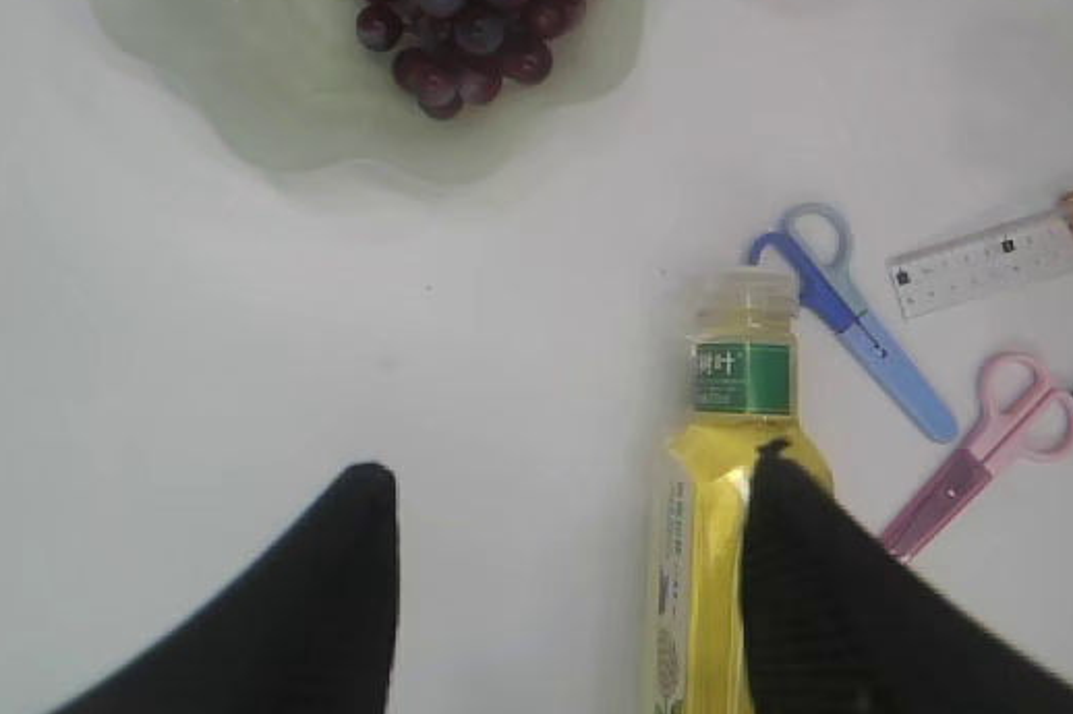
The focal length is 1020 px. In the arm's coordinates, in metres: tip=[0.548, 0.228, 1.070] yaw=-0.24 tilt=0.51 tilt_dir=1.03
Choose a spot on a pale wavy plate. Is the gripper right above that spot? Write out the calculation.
Pale wavy plate: at (201, 32)
Going straight down, the gripper lands at: (442, 424)
Gap right in the image ≈ -0.097 m
Gap up in the image ≈ 0.153 m
Image right, in the arm's axes = (cos(yaw), sin(yaw)) = (cos(-0.24), sin(-0.24)) = (0.971, -0.238)
Image up, in the arm's axes = (-sin(yaw), cos(yaw)) = (0.238, 0.971)
Move = gap right × image right + gap up × image up = -0.097 × (0.971, -0.238) + 0.153 × (0.238, 0.971) = (-0.058, 0.172) m
New position = tip + move = (0.548, 0.228) + (-0.058, 0.172) = (0.490, 0.400) m
Distance to move = √((-0.058)² + 0.172²) = 0.182 m
Lined up (within 0.02 m)? 0.182 ≥ 0.02, so no
